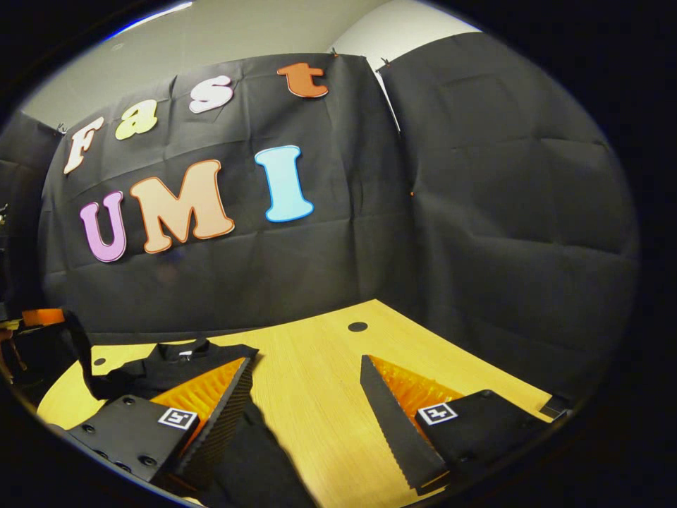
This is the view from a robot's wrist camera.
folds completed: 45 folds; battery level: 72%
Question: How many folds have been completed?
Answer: 45 folds

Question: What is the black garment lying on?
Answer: The wooden table

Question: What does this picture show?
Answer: A fisheye view of two gripper fingers over a wooden table with a black garment on it, in front of black cloth hung with colourful letters.

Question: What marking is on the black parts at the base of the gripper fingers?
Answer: Each has a square black-and-white tag, like a fiducial marker.

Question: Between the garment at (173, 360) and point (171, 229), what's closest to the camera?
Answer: It looks like the garment at (173, 360) is nearer.

